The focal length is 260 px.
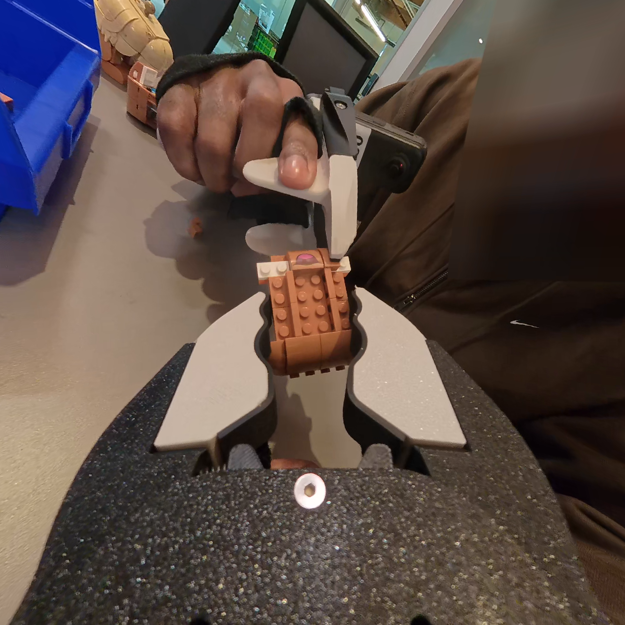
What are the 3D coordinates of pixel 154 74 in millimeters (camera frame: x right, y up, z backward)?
(-169, 254, -280)

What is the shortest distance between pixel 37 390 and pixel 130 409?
84mm

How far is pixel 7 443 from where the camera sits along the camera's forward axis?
100 mm

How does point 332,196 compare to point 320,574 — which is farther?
point 332,196

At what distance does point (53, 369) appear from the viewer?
0.121 m

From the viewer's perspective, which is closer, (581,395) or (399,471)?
(399,471)

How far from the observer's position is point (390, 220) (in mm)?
335

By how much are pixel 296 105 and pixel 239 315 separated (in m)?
0.122

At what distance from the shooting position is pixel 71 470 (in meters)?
0.105

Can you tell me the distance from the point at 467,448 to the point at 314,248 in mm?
143

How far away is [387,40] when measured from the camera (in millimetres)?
3526

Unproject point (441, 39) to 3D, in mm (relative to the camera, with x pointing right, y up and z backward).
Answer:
(927, 1955, -1878)

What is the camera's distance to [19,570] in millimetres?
85

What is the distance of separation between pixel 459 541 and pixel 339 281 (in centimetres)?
10.3

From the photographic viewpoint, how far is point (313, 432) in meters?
0.185

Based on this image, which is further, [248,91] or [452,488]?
[248,91]

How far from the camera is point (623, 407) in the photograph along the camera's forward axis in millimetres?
197

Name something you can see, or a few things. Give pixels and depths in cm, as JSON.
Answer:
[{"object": "small brown build", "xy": [142, 91], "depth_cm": 26.7}, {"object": "blue bin", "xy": [40, 118], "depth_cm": 14.0}, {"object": "beige table", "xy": [84, 321], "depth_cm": 14.1}, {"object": "tan lego model", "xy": [135, 30], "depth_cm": 28.4}, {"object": "brown lego assembly", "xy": [309, 314], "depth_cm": 12.4}]
